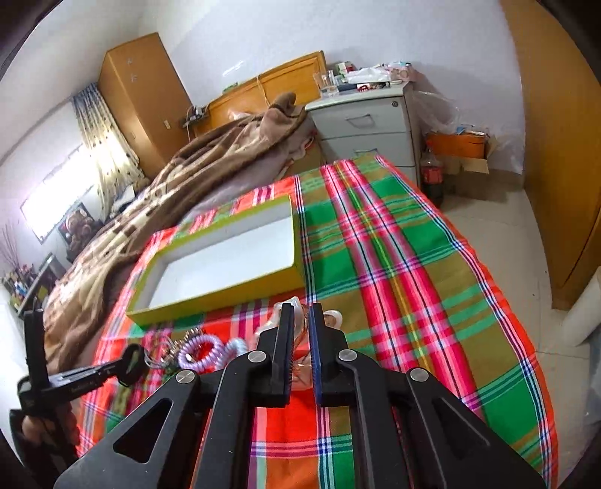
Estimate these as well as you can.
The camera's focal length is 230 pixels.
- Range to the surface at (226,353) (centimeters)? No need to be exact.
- 19 centimeters
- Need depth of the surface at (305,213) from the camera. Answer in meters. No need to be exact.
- 0.34 meters
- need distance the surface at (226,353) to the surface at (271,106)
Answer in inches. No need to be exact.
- 40 inches
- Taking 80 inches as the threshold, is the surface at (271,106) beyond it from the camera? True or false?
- false
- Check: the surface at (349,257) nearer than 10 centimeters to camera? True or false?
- false
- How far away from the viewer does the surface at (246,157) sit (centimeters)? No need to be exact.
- 73 centimeters
